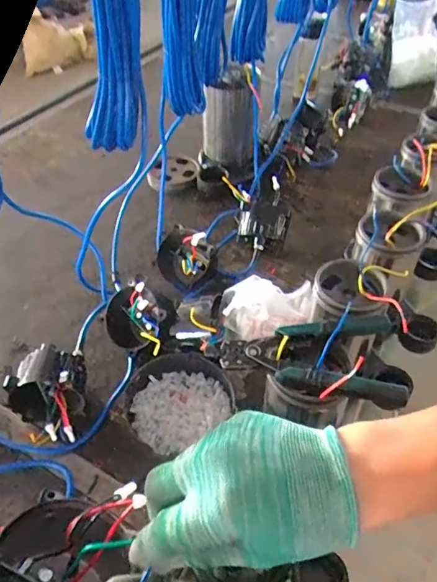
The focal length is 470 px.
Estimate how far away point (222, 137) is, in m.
0.900
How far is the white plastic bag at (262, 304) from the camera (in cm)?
69.5
